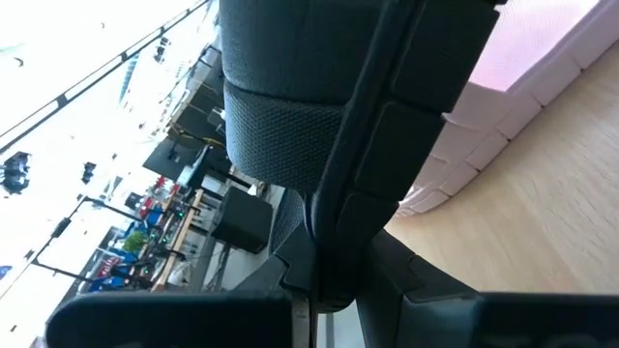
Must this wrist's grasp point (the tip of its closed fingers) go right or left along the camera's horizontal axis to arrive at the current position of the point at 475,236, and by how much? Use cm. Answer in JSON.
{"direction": "right", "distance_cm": 7.9}

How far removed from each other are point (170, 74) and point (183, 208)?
6.633ft

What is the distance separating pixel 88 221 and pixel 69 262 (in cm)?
43.9

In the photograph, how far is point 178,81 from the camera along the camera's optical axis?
14.409 ft

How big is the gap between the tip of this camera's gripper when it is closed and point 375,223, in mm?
34

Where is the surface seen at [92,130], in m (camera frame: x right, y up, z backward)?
(-2.530, 0.540, -3.584)

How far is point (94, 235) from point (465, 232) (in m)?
4.068

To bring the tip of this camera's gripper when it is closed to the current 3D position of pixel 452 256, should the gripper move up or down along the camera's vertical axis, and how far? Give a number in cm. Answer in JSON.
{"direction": "down", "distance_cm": 2.6}

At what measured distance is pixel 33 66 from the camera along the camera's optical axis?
2.802 meters

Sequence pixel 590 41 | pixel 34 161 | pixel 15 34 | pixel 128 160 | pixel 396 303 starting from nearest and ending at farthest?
pixel 396 303 → pixel 590 41 → pixel 15 34 → pixel 34 161 → pixel 128 160

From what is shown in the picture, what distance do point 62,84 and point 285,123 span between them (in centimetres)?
398.2

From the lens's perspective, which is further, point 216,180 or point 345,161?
point 216,180

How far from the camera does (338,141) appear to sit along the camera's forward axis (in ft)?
0.218

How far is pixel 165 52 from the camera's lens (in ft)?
14.334

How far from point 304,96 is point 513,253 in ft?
0.457

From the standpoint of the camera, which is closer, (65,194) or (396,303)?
(396,303)

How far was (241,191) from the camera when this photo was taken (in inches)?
137.51

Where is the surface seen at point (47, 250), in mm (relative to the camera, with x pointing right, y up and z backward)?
(-2670, -751, -3138)

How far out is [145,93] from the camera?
4.062 meters

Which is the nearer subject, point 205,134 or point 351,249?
point 351,249

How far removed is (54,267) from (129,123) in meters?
1.797

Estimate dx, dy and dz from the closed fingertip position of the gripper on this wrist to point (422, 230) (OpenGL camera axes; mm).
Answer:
(63, -16, -97)

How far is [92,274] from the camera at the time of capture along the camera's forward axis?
10.628ft

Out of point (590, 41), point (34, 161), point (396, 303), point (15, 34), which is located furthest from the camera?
point (34, 161)

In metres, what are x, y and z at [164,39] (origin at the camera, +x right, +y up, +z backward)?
(-2.084, 1.957, -4.419)

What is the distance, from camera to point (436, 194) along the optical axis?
0.202 meters

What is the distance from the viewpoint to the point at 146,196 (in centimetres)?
364.6
